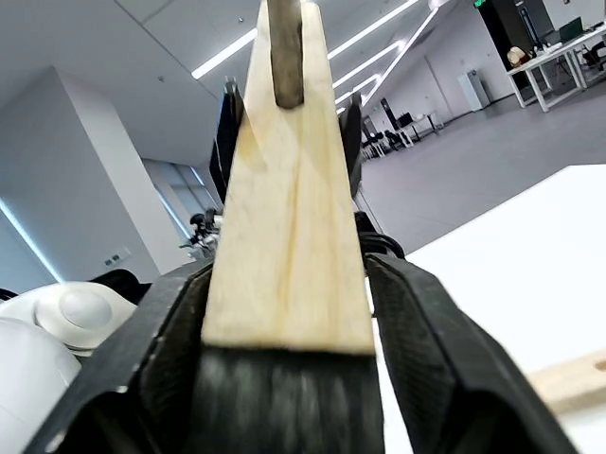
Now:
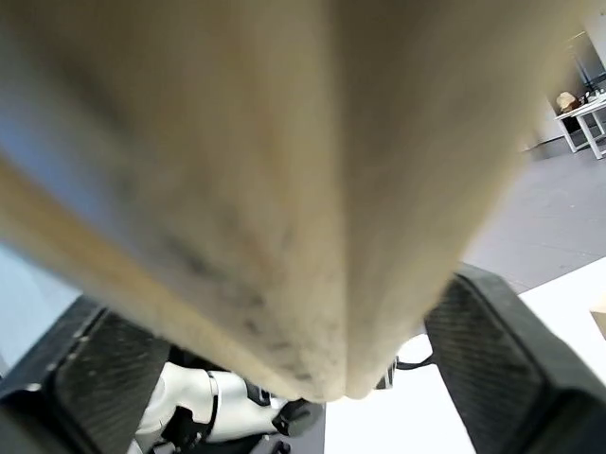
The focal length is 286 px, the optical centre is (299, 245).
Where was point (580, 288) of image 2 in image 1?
[532, 205]
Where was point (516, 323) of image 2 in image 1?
on the gripper
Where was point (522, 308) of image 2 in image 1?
on the gripper
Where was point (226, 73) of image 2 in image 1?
out of view
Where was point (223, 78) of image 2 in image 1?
out of view
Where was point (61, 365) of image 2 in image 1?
on the gripper
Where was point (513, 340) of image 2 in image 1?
on the gripper
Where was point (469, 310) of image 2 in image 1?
on the gripper
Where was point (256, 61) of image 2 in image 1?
out of view
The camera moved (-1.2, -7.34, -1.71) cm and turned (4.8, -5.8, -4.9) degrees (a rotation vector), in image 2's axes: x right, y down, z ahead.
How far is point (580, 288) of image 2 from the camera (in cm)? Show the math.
Match in image 1: (532, 205)
Lens distortion: small
Corrected for the turn = (532, 205) rotated by (-4.8, 5.8, 4.9) degrees = (585, 250)
Parallax in y = 250 − 288 = -38 px
Pixels from centre = 250 − 245 = 5 px
Depth = (focal length × move down − pixels from centre × move ahead) ÷ parallax = (286 × (-7.34) − 5 × (-1.71)) ÷ (-38) = (-2099.24 − (-8.55)) ÷ (-38) = -2090.69 ÷ (-38) = 55.0 cm
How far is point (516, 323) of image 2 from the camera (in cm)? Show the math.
Match in image 1: it moves with the camera, so can't triangulate
Depth ≈ 5.5 cm
